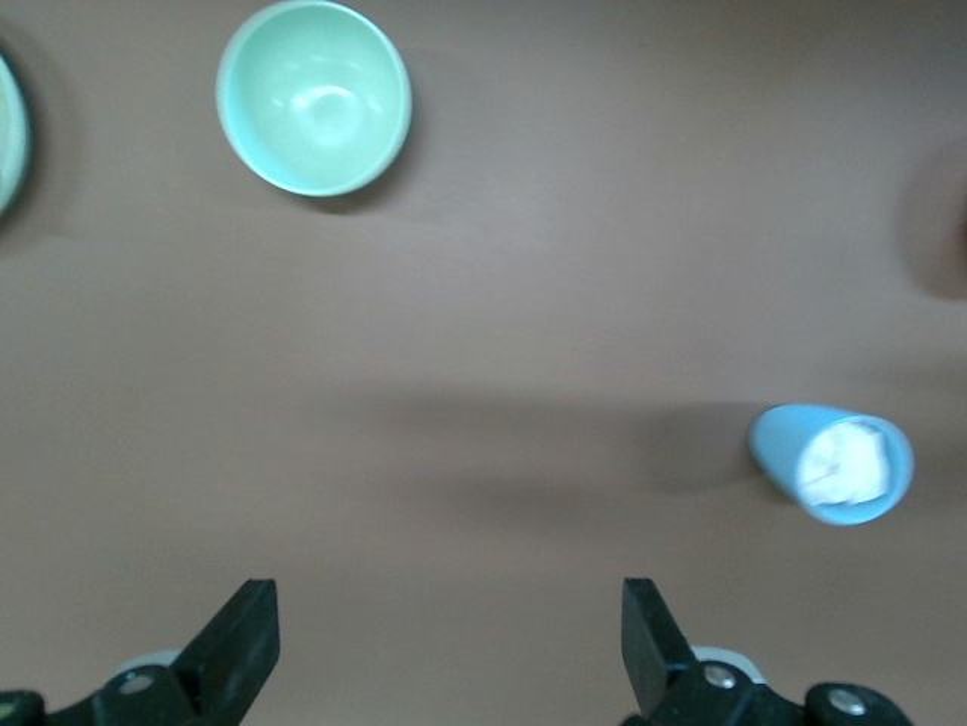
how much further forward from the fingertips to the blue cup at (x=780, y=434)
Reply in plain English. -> The axial distance from the jaws to the blue cup at (x=780, y=434) is 29.0 cm.
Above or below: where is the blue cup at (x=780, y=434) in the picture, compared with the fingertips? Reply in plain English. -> The blue cup at (x=780, y=434) appears above the fingertips in the picture.
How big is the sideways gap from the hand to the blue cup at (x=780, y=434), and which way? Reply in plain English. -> The sideways correction needed to align the end effector with the blue cup at (x=780, y=434) is 23.8 cm to the right.
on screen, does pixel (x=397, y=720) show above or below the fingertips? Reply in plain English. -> Pixel (x=397, y=720) appears below the fingertips in the frame.
